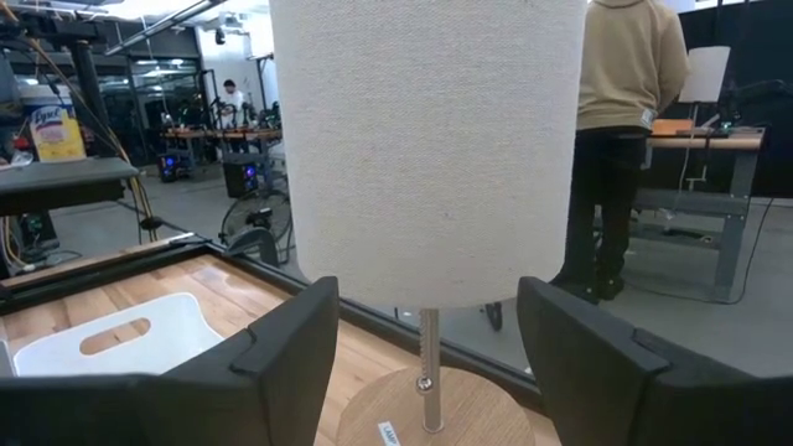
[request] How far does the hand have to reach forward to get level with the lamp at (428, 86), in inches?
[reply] 3.4 inches
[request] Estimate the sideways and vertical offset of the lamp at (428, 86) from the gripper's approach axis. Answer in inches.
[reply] Right: 0.1 inches, then up: 2.0 inches
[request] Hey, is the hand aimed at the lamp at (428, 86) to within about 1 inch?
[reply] No
